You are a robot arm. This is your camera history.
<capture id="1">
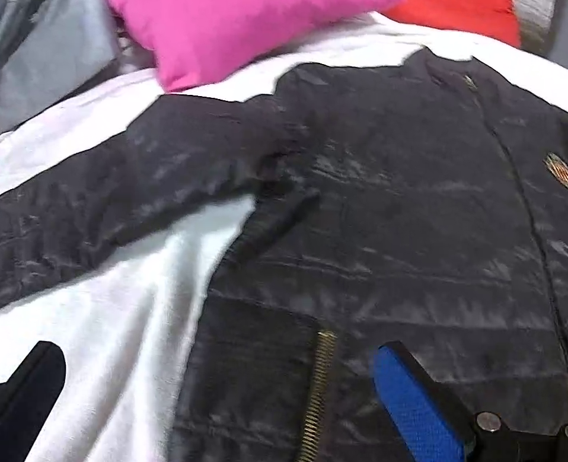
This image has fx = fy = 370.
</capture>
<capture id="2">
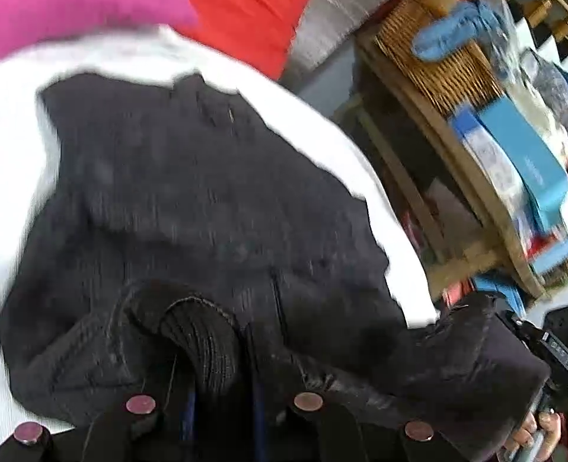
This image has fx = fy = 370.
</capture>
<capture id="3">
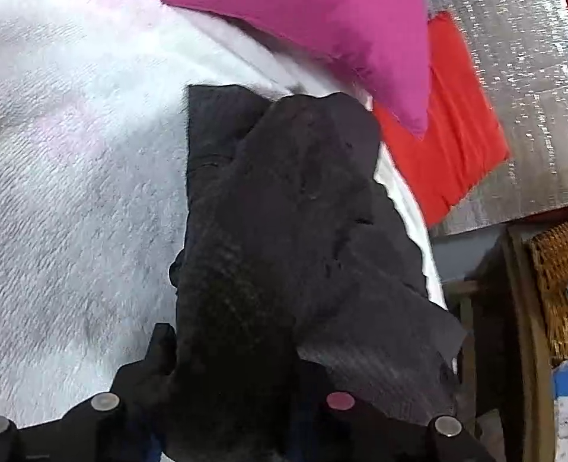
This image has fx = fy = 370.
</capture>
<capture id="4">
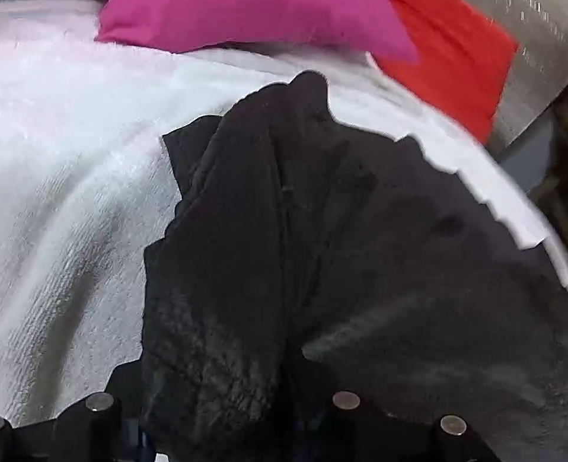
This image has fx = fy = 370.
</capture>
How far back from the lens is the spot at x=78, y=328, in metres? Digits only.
0.137
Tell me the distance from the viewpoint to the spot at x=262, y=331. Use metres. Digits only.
0.096
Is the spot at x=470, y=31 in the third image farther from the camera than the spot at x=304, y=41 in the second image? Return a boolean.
false
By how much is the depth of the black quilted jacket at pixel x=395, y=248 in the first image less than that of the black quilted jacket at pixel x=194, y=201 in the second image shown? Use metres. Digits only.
0.070
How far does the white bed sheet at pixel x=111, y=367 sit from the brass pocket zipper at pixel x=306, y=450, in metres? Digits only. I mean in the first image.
0.139
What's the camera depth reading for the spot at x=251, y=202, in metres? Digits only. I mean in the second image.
0.393
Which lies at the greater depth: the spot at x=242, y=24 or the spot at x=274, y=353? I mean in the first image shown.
spot at x=242, y=24
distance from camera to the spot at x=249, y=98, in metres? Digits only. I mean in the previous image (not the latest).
0.215
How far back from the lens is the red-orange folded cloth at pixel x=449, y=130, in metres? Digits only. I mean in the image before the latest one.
0.736
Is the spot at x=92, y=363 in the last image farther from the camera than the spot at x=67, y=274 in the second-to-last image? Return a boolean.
true
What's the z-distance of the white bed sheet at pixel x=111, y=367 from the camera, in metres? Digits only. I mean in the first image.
0.213
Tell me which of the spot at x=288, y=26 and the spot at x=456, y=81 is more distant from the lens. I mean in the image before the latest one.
spot at x=456, y=81
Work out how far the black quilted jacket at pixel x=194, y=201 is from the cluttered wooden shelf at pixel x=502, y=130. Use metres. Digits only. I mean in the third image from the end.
0.839
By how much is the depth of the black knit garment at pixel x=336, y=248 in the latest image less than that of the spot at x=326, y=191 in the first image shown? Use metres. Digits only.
0.117
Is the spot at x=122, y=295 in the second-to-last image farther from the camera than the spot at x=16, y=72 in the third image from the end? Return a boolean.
false
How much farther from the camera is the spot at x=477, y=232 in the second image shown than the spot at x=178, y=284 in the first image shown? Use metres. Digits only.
0.598
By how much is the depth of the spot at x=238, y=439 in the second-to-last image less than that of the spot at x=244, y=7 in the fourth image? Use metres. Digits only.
0.228
